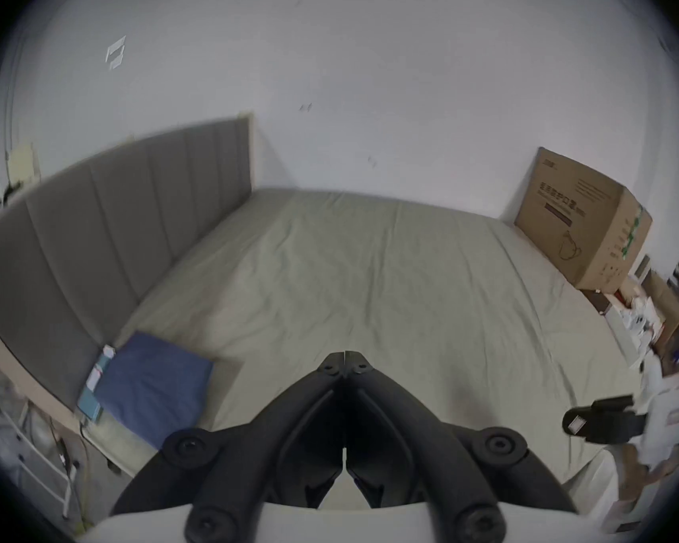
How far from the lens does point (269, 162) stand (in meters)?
0.994

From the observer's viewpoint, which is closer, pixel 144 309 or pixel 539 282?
pixel 144 309

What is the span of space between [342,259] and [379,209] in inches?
16.83

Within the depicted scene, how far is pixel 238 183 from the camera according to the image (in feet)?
2.777

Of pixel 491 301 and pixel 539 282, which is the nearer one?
pixel 491 301

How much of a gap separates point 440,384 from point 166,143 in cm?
81.6

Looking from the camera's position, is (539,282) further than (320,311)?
Yes

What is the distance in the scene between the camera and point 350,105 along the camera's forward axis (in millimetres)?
812

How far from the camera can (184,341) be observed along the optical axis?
1.166ft

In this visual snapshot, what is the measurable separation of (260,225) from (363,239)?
13.76 inches

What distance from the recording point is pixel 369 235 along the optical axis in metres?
0.730

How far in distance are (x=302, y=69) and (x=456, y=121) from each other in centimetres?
73.5

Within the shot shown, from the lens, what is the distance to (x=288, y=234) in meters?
0.694

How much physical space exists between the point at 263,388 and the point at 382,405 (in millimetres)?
314

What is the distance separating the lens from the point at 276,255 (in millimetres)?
598

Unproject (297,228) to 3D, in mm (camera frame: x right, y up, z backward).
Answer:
(-137, 139, -724)

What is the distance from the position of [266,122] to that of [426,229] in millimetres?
865

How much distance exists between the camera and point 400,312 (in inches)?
18.69

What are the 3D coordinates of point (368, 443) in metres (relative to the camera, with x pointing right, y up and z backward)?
(0.012, -0.070, -0.074)

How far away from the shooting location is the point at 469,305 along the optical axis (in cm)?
50.2

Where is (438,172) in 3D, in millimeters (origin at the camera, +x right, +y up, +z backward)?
(483, 479, -965)

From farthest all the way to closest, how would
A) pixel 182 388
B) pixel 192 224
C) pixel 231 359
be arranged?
1. pixel 192 224
2. pixel 231 359
3. pixel 182 388

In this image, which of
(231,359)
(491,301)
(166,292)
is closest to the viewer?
(231,359)
